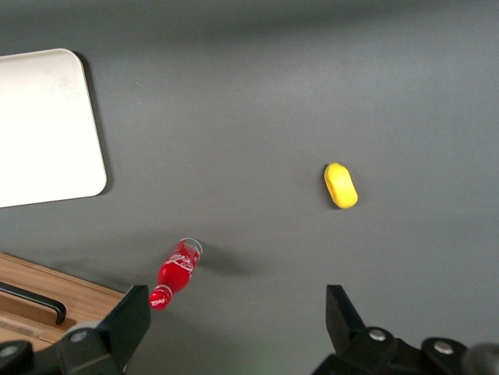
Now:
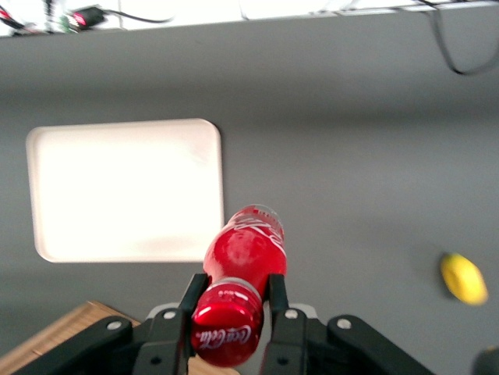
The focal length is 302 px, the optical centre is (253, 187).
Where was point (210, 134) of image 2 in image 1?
[75, 64]
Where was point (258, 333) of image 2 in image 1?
on the gripper
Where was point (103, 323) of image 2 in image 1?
on the gripper
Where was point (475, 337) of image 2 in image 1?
[360, 240]
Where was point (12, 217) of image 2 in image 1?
out of view
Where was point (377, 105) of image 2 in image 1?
[241, 15]
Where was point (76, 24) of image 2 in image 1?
out of view
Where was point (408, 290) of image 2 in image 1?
[294, 202]
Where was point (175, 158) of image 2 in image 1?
[44, 93]
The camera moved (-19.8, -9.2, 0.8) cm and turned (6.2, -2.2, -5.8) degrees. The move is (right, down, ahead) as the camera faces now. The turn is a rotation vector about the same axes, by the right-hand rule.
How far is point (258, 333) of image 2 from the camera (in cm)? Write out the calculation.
Match in image 1: it moves with the camera, so can't triangulate
Estimated depth ≈ 11.9 cm
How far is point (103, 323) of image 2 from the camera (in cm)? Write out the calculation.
Match in image 1: it moves with the camera, so can't triangulate
Estimated depth ≈ 10.2 cm
